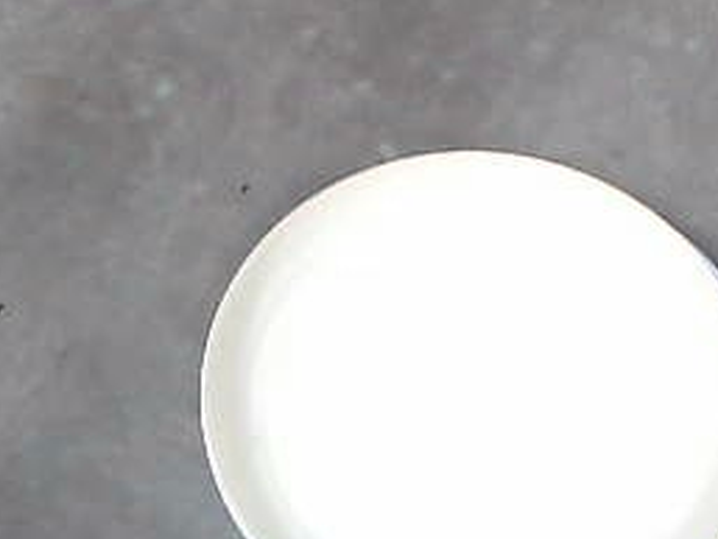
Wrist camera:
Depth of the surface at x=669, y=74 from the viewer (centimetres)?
Approximately 57.0cm.
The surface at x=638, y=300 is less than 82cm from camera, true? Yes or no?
yes
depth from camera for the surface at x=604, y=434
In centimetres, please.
The surface at x=604, y=434 sits about 48.5cm away.
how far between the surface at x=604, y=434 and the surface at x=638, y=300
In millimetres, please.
57mm or so.
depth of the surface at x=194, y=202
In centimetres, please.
Maybe 57.1cm.
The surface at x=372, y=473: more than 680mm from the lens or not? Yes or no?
no
